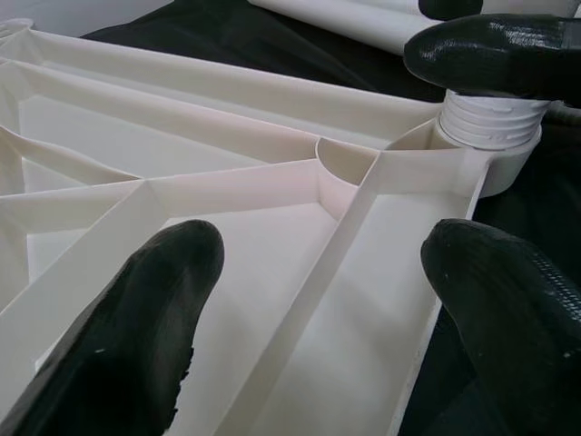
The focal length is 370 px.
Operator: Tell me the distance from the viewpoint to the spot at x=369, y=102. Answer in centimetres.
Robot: About 25.2 cm.
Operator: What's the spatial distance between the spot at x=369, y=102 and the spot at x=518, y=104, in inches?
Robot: About 3.8 in.
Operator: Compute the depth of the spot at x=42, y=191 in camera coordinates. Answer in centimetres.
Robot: About 25.3 cm.
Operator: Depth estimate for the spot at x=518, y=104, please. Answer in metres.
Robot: About 0.179 m.
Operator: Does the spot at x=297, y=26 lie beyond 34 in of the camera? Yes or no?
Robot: No.
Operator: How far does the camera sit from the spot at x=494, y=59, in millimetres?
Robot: About 154 mm.
